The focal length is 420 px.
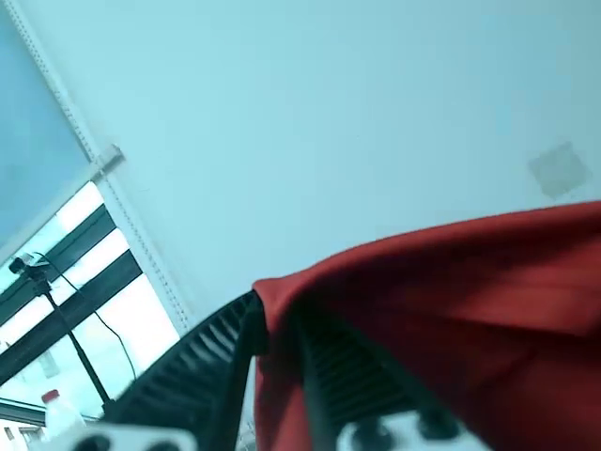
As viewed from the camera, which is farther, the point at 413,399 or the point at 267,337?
the point at 267,337

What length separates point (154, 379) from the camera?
3.56 inches

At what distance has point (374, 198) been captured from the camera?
653mm

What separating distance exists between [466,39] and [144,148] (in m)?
0.58

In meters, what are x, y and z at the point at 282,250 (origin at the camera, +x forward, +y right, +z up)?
(0.704, -0.029, -0.039)

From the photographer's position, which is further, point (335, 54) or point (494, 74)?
point (335, 54)

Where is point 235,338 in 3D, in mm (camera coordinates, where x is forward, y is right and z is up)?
(106, -16, -28)

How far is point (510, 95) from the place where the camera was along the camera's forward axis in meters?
0.59

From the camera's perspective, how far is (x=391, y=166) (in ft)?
2.11

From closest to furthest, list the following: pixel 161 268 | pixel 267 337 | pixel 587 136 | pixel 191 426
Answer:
pixel 191 426 → pixel 267 337 → pixel 587 136 → pixel 161 268

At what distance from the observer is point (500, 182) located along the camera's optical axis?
594mm

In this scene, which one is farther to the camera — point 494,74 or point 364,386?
point 494,74

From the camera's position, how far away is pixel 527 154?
1.911 feet

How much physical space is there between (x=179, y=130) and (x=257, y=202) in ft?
0.68

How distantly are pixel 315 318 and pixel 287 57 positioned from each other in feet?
2.16

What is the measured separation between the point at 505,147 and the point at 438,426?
59.7 cm

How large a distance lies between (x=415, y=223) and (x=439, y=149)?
4.40 inches

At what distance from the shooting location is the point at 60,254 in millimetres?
1276

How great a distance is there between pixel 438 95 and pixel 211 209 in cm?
41.3

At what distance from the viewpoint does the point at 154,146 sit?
79.7cm

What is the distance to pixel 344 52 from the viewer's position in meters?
0.67

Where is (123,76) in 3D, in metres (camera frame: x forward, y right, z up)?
(0.825, -0.341, 0.291)

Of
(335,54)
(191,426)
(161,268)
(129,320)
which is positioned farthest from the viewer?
(129,320)
